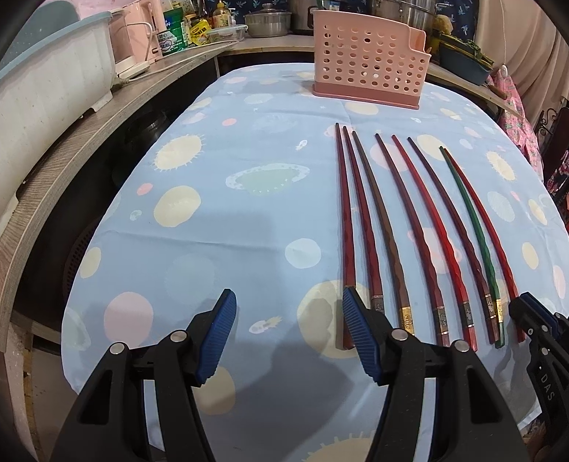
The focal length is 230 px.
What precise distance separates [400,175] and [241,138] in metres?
0.176

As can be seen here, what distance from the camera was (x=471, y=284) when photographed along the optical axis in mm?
128

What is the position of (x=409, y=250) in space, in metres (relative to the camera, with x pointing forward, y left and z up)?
(0.150, -0.093, -0.014)

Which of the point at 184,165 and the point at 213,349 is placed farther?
the point at 184,165

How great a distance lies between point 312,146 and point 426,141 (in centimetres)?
15.5

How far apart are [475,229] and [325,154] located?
0.553 feet

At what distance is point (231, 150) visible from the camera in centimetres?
22.6

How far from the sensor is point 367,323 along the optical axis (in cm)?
8.4

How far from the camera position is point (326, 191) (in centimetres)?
18.5

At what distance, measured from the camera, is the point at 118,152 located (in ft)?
1.458

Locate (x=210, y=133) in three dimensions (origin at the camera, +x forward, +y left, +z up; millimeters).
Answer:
(251, 93, 121)

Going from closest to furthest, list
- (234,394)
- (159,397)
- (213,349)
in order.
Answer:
(159,397) < (213,349) < (234,394)

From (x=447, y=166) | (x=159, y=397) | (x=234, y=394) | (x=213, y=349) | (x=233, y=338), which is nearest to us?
(x=159, y=397)

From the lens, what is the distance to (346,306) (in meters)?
0.115

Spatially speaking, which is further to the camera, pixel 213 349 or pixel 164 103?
pixel 164 103

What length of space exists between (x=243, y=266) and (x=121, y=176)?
54.3 centimetres

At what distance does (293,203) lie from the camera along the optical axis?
0.590 ft

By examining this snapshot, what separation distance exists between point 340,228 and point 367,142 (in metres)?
0.125

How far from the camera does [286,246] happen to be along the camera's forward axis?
15.8cm

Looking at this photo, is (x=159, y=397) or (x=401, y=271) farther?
(x=401, y=271)

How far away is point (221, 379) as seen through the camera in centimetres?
10.8

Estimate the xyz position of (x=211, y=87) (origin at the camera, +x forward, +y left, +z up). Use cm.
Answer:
(36.4, 14.6, 28.4)

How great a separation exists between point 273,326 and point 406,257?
0.105m
